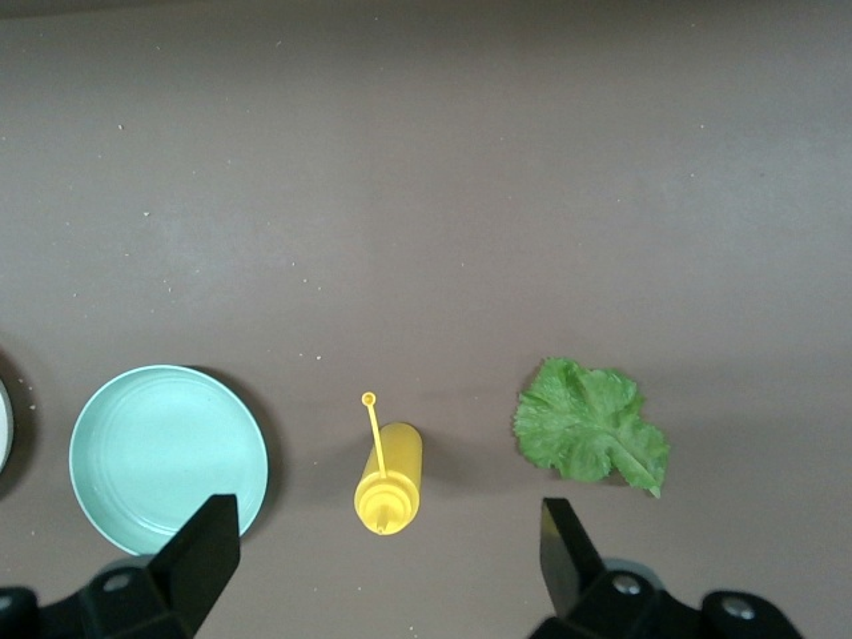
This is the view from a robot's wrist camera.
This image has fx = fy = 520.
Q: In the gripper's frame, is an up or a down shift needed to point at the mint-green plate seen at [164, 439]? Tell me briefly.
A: Go down.
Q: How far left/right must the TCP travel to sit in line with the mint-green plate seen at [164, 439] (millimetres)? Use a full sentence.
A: The arm's lateral step to align the jaws with the mint-green plate seen at [164, 439] is 255 millimetres left.
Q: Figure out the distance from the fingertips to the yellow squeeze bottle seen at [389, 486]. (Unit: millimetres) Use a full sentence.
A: The distance from the fingertips to the yellow squeeze bottle seen at [389, 486] is 211 millimetres.
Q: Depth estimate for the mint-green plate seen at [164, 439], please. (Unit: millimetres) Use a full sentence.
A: The z-distance from the camera to the mint-green plate seen at [164, 439] is 520 millimetres.
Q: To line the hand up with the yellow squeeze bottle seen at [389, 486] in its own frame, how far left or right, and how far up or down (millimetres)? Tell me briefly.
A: Shift 16 millimetres left and 81 millimetres down.
